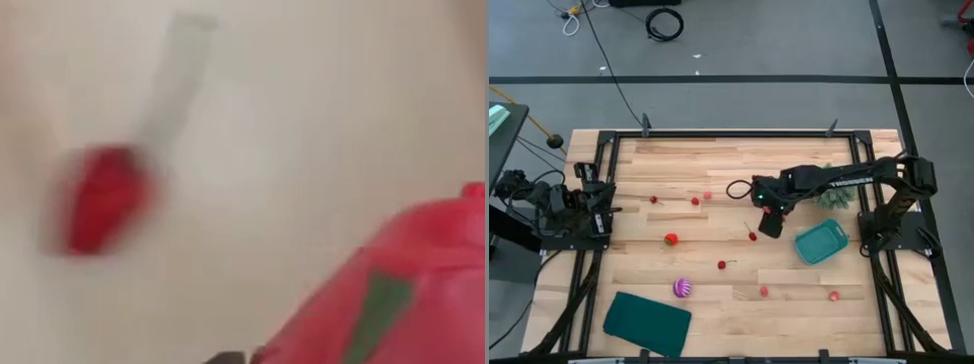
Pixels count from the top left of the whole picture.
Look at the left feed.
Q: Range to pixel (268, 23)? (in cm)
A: Approx. 17.2 cm.
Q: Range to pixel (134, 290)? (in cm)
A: Approx. 18.0 cm.
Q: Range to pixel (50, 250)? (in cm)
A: Approx. 18.5 cm.
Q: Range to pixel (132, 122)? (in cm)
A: Approx. 18.0 cm.
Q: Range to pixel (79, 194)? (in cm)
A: Approx. 17.9 cm.
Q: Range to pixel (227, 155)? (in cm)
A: Approx. 17.5 cm.
